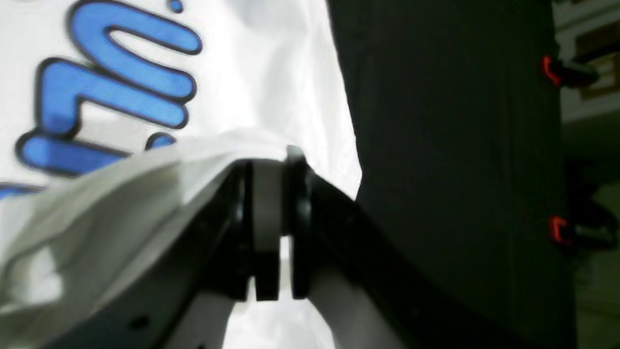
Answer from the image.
Operator: what's the real distance pixel (286, 33) to pixel (358, 187)
No need to be exact.
Robot: 13cm.
Operator: how far between pixel (362, 4) and pixel (9, 205)
No need to be exact.
Robot: 31cm.
Operator: Let me check the distance from pixel (110, 160) to pixel (509, 62). No need to be exact.
Robot: 56cm.
Operator: When you look at this picture and think about how far things are from the camera, which would you say is nearer, pixel (509, 62) or pixel (9, 205)?
Robot: Pixel (9, 205).
Operator: In terms of distance from the camera, by what margin does pixel (358, 187) exceed pixel (16, 100)? No need to be exact.
Robot: 14cm.
Operator: Out of pixel (110, 160) and pixel (286, 33), which is closer in?
Robot: Pixel (110, 160).
Operator: How far is pixel (362, 4) from me, looking through this camera? No need to be exact.
Robot: 33cm.
